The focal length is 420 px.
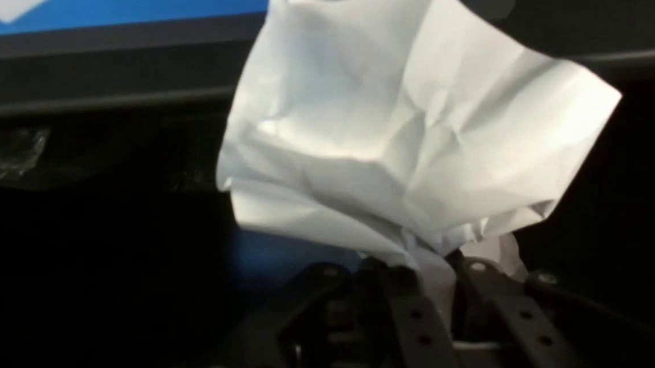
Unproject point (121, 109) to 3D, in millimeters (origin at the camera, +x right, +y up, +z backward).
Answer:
(-60, 22, -126)

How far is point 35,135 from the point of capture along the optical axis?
30.8 centimetres

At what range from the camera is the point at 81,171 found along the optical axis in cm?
37.8

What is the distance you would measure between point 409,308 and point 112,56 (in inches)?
4.18

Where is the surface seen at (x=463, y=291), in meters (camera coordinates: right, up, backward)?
(0.039, -0.031, -0.118)

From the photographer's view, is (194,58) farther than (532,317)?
Yes

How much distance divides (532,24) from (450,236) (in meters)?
0.06

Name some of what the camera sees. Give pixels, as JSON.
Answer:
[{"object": "crumpled white tissue", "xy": [398, 120]}]

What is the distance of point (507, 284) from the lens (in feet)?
0.38

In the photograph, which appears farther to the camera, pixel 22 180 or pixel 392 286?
pixel 22 180

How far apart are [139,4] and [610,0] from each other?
12.7 centimetres

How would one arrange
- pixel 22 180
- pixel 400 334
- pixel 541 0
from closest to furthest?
pixel 400 334, pixel 541 0, pixel 22 180

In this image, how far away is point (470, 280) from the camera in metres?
0.12

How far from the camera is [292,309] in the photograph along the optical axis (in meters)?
0.10

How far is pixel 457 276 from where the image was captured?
0.406 ft

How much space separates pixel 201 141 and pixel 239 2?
0.41 metres

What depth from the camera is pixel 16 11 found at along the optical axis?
0.13m

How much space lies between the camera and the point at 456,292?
0.12 m
